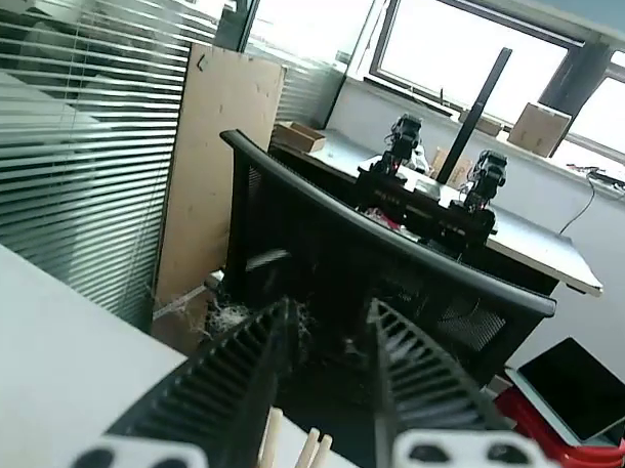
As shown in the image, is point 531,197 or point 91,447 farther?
point 531,197

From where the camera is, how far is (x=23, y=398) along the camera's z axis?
385 mm

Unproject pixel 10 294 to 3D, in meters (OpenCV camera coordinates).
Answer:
(-0.310, 0.062, 0.484)

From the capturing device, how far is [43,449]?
353 millimetres

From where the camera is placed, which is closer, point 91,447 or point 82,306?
point 91,447

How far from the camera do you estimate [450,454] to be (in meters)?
0.07

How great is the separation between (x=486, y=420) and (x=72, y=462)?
0.07 m

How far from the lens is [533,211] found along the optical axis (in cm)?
180.8

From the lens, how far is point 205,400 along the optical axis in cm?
9.2

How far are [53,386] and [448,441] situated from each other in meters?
0.42

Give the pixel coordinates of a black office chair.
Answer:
(397, 268)

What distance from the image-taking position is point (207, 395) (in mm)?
93

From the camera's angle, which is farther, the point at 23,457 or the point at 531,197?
the point at 531,197

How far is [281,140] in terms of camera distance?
1.56 meters

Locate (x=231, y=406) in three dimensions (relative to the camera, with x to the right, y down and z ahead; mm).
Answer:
(-16, 34, 92)

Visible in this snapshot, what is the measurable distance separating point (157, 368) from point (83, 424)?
3.49 inches

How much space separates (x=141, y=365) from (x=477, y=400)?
431 millimetres

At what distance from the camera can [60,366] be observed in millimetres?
427
